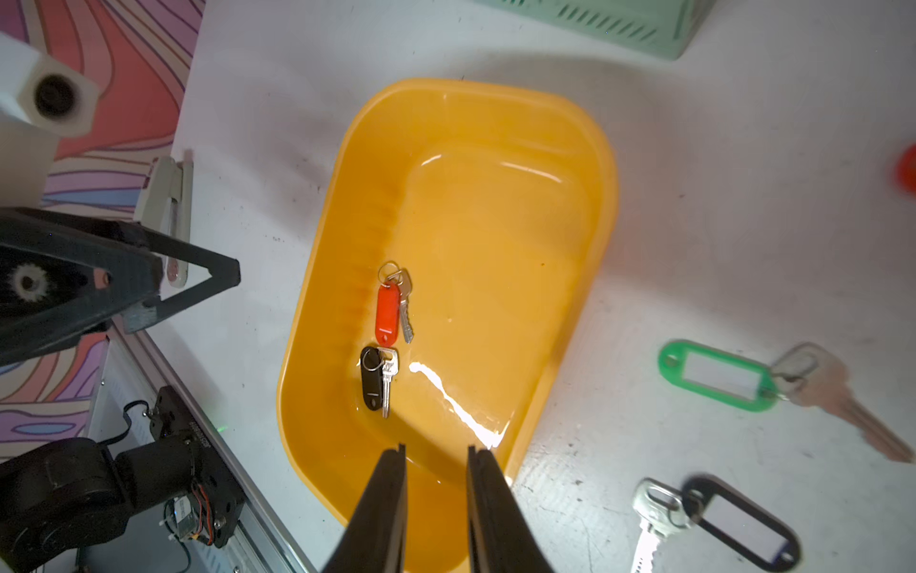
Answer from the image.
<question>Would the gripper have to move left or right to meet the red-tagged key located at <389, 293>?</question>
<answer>Left</answer>
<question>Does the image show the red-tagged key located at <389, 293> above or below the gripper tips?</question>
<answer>Above</answer>
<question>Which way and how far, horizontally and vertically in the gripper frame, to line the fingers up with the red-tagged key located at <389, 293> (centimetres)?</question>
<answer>Left: 4.4 centimetres, down: 2.9 centimetres</answer>
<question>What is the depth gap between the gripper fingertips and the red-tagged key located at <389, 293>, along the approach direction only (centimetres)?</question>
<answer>16.0 centimetres</answer>
